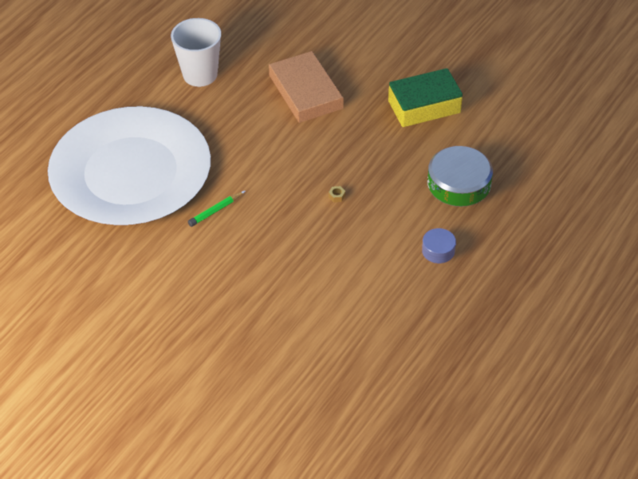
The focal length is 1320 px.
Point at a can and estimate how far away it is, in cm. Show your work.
Pixel: (459, 176)
Edge pixels: (428, 176), (492, 176)
Size in pixels = 492 - 428 = 64 px
True size ≈ 8.4 cm
Distance from the camera = focal length * true size / size in pixels = 1320 * 8.4 / 64 = 173.2 cm
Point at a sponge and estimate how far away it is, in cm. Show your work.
Pixel: (425, 97)
Edge pixels: (390, 105), (459, 88)
Size in pixels = sqrt((459 - 390)^2 + (105 - 88)^2) = 71 px
True size ≈ 9.9 cm
Distance from the camera = focal length * true size / size in pixels = 1320 * 9.9 / 71 = 184.1 cm
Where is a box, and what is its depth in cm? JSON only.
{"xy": [305, 86], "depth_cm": 186.6}
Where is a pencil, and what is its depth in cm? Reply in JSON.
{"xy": [214, 209], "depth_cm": 173.8}
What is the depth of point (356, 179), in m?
1.782
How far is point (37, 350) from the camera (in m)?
1.606
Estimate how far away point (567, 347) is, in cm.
160.1
